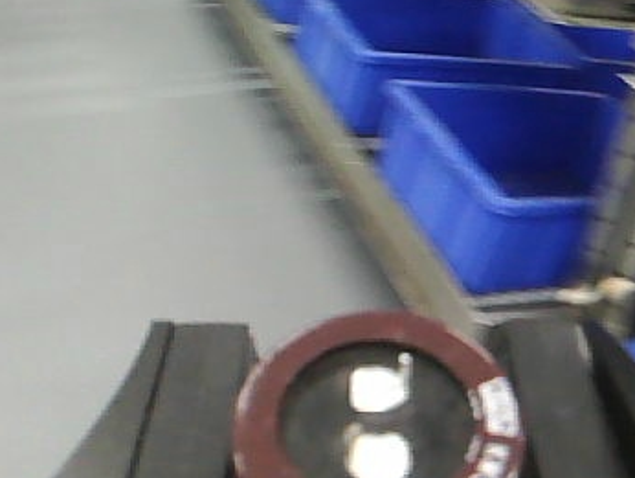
Q1. Does the camera see point (x=281, y=271) from a shorter distance than point (x=360, y=383)?
A1. no

Q2. Does the camera see point (x=74, y=159) from a shorter distance than point (x=378, y=469)?
A2. no

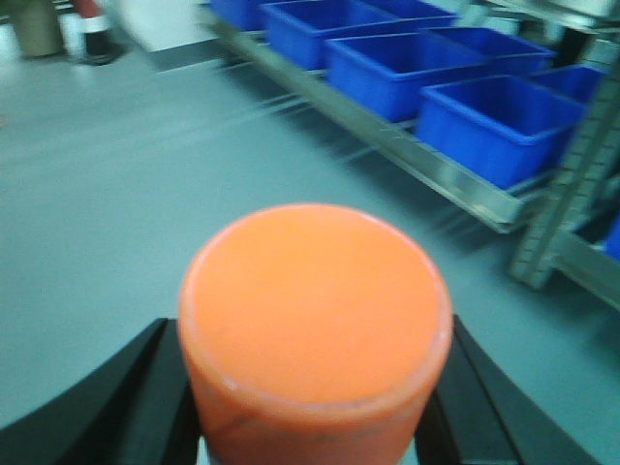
Q3. Does the camera see point (x=582, y=153) from a shorter distance than point (x=32, y=274)?
A3. yes

Q4. Does the camera see point (x=341, y=140) from a shorter distance than point (x=240, y=367)?
A4. no

